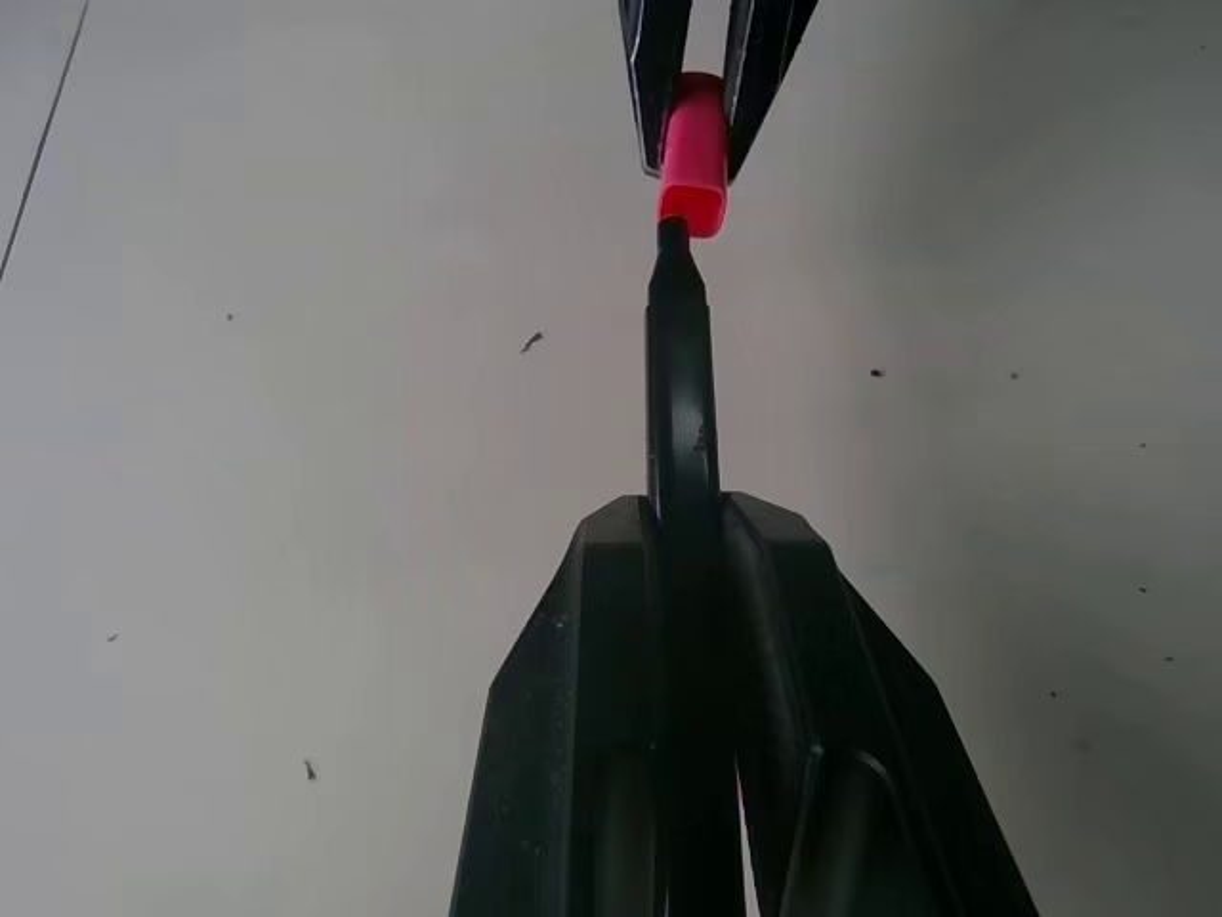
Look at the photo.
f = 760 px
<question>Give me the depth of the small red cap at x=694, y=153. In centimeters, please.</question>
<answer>10.4 cm</answer>
